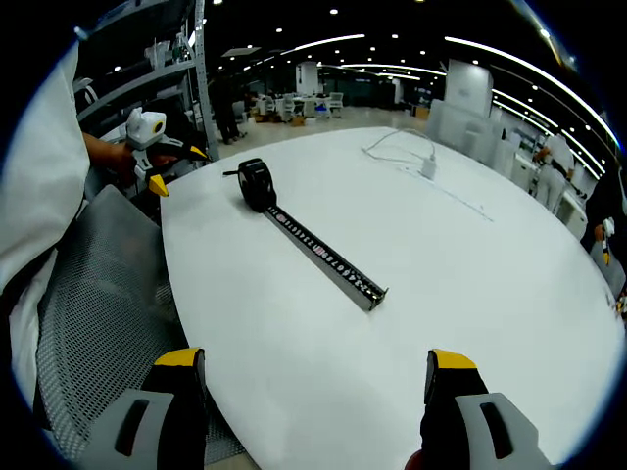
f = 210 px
range to the point at (372,80) (inches) = 156.7
distance from camera to the point at (311,157) (inches) = 19.9
Euclidean distance the point at (372,80) to the point at (271,137) (inches) = 141.8
range to the point at (222,230) (inches) = 12.2
the point at (270,305) depth estimate (inches) = 8.5
far object the point at (349,93) vs the point at (271,137) = point at (349,93)
